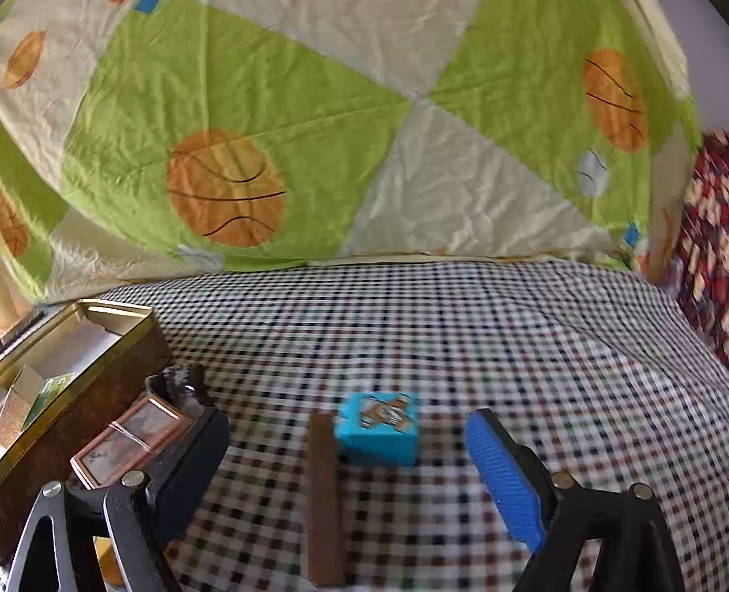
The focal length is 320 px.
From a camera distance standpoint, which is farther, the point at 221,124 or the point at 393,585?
the point at 221,124

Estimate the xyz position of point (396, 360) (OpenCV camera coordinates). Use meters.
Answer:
(0.025, 0.050, 0.248)

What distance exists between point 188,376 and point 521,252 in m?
0.40

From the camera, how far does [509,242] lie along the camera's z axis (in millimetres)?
387

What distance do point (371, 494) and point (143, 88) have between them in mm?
483

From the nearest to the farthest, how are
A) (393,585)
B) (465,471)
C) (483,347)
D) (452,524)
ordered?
(393,585) → (452,524) → (465,471) → (483,347)

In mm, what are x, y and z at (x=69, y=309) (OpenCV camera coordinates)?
(-374, 8, 281)

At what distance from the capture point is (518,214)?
1.215 ft

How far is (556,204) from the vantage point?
36.2 cm

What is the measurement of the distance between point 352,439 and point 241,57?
39.4 cm

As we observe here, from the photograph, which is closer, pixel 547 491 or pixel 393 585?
pixel 547 491

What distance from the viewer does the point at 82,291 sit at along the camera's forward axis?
41.3 centimetres

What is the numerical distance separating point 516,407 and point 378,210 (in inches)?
10.37

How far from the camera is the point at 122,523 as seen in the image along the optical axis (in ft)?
0.14

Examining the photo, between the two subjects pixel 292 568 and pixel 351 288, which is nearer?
pixel 292 568

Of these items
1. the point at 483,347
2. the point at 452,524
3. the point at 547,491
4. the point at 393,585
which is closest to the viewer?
the point at 547,491

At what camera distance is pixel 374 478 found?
15.9 centimetres

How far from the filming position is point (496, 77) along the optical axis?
295 millimetres

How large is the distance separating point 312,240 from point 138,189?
25.2cm

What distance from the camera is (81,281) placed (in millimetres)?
406

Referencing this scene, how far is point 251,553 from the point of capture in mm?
115

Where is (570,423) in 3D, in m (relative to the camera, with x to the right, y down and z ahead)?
(0.143, 0.083, 0.175)

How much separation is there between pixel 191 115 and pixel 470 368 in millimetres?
400
